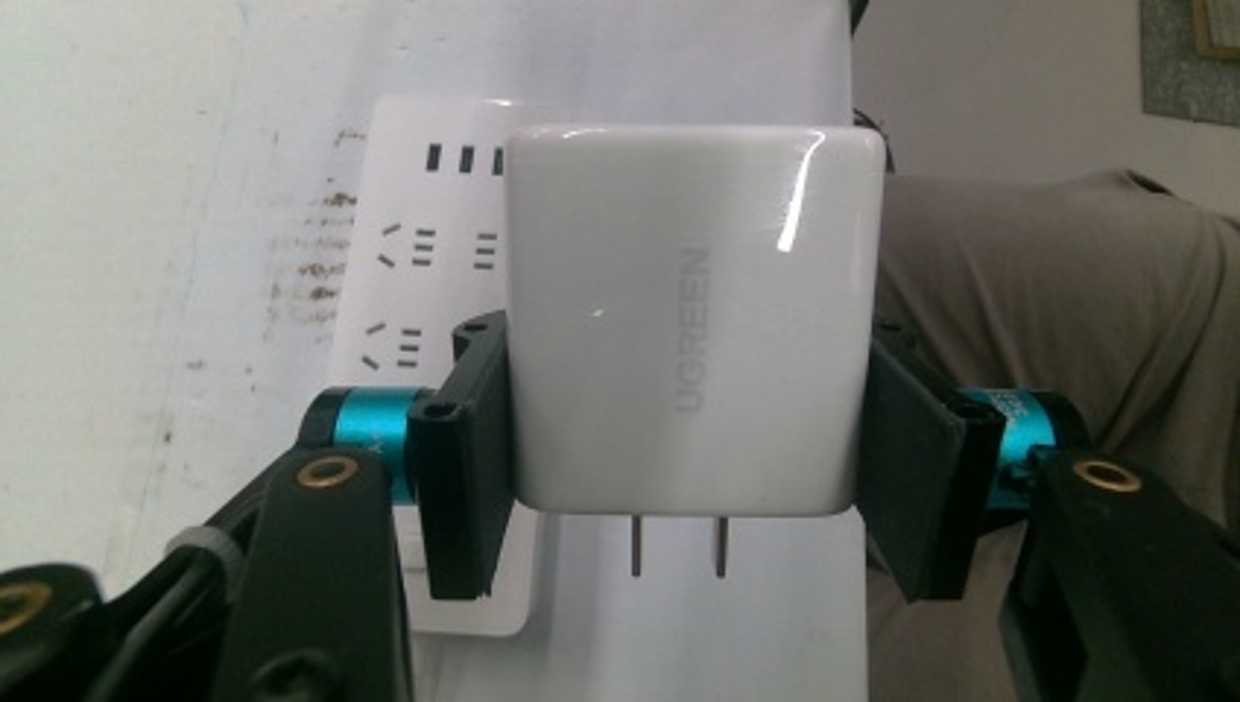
Query: Along the viewing direction, how far away is the white charger block at (694, 229)? A rough figure will do.
Result: 84 millimetres
Query: What's the range from the camera to the white power strip at (428, 250)? A rough figure will do.
Result: 256 millimetres
Query: With the gripper opened to 20 millimetres, will the white charger block at (694, 229) fit between the fingers?
Result: no
